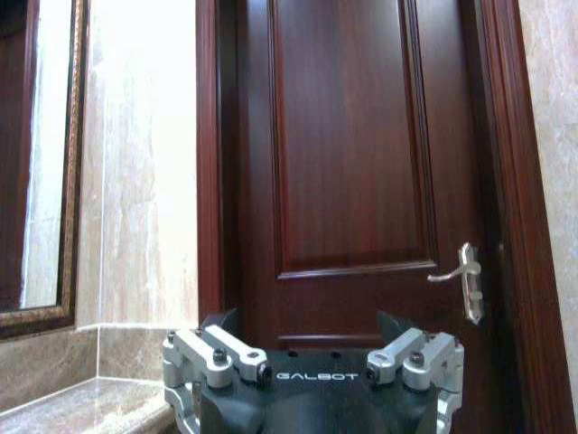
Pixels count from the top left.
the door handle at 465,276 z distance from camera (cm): 71
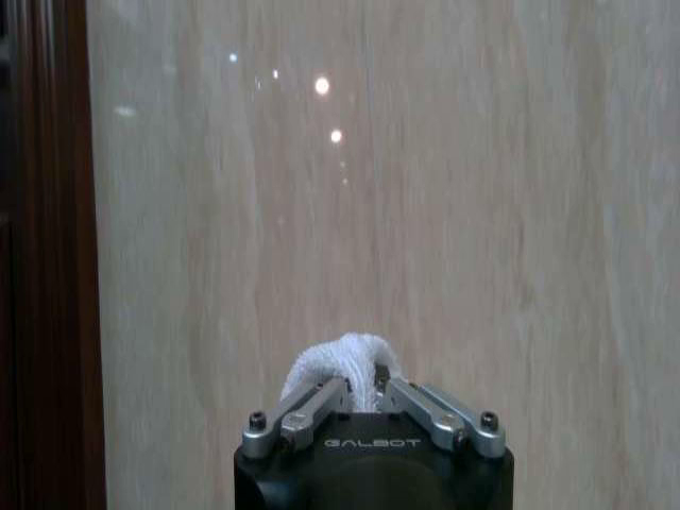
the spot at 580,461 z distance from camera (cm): 26
